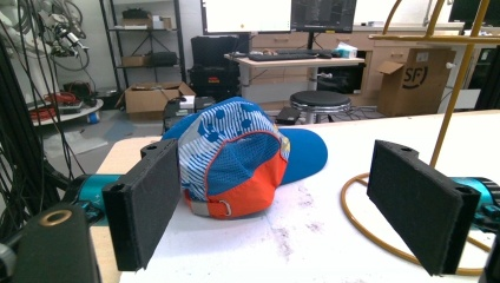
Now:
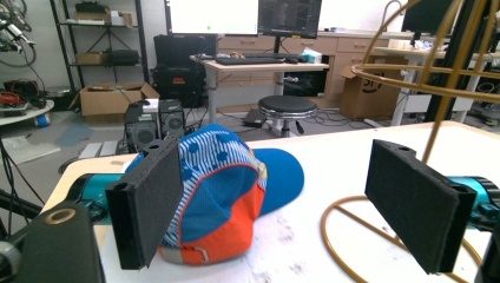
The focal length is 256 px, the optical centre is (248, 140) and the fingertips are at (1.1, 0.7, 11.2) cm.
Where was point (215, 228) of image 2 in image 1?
[238, 184]
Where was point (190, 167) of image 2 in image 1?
[217, 131]
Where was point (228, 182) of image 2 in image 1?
[251, 147]
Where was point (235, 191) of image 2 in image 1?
[257, 155]
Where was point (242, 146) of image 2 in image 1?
[265, 117]
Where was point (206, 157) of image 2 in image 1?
[232, 124]
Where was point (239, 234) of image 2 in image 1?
[261, 192]
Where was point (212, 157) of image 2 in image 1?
[237, 124]
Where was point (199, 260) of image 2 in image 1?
[223, 212]
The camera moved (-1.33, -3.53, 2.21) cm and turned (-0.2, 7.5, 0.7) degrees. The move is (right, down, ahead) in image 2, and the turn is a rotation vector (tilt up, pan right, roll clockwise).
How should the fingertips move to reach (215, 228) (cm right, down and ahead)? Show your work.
Same point in image 1: (238, 184)
Lens distortion: small
Corrected for the turn = (238, 184) rotated by (0.2, -7.5, -0.7) degrees = (205, 184)
Shift in y = 184 − 228 = -44 px
Pixels from centre = 184 − 140 = 44 px
Depth = (focal length × move down − pixels from centre × move ahead) ÷ shift = (256 × (-3.53) − 44 × 2.21) ÷ (-44) = (-903.68 − 97.24) ÷ (-44) = -1000.92 ÷ (-44) = 22.7 cm
Right of the camera = (x − centre x) × depth ÷ focal length = (215 − 248) × 22.7 ÷ 256 = -2.9 cm
Down from the camera = (y − centre y) × depth ÷ focal length = (228 − 140) × 22.7 ÷ 256 = 7.8 cm
From the fingertips = (right, down, depth) − fingertips = (-2.9, 7.8, 22.7) − (1.1, 0.7, 11.2) = (-4.0, 7.1, 11.5) cm
Between the fingers? no
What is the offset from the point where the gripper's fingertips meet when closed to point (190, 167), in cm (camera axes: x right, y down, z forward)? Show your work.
Same point in image 1: (217, 131)
Lens distortion: small
Corrected for the turn = (217, 131) rotated by (0.2, -7.5, -0.7) degrees = (182, 130)
Shift in y = 130 − 167 = -37 px
Pixels from centre = 130 − 140 = -10 px
Depth = (focal length × move down − pixels from centre × move ahead) ÷ shift = (256 × (-3.53) − (-10) × 2.21) ÷ (-37) = (-903.68 − (-22.1)) ÷ (-37) = -881.58 ÷ (-37) = 23.8 cm
Right of the camera = (x − centre x) × depth ÷ focal length = (190 − 248) × 23.8 ÷ 256 = -5.4 cm
Down from the camera = (y − centre y) × depth ÷ focal length = (167 − 140) × 23.8 ÷ 256 = 2.5 cm
From the fingertips = (right, down, depth) − fingertips = (-5.4, 2.5, 23.8) − (1.1, 0.7, 11.2) = (-6.5, 1.8, 12.6) cm
Between the fingers? no
